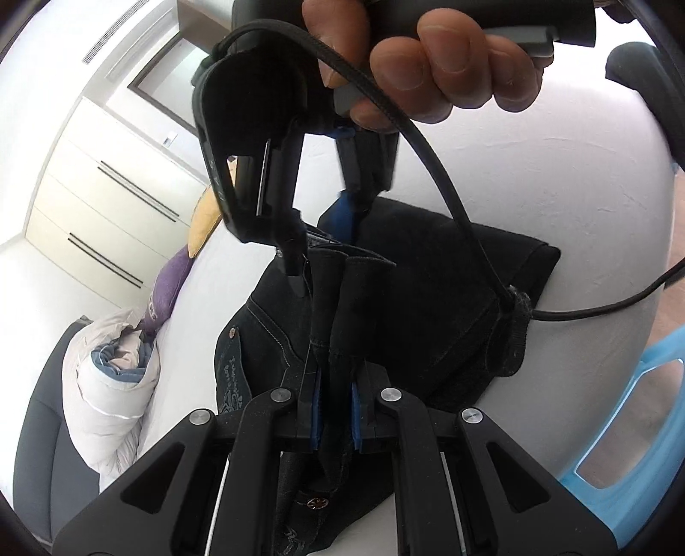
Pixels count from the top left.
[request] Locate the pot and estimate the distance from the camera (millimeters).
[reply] not found
[request] Do you have the white bed in sight?
[reply] yes
[request] Distance of point (209, 261) from camera < 1900 millimetres?
[reply] yes
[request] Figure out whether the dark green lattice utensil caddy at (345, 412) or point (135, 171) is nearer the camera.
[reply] not in this picture
[request] Estimate the real-world distance between point (139, 405) and point (201, 395).
[reply] 507 millimetres
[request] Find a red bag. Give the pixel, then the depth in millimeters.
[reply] no red bag visible
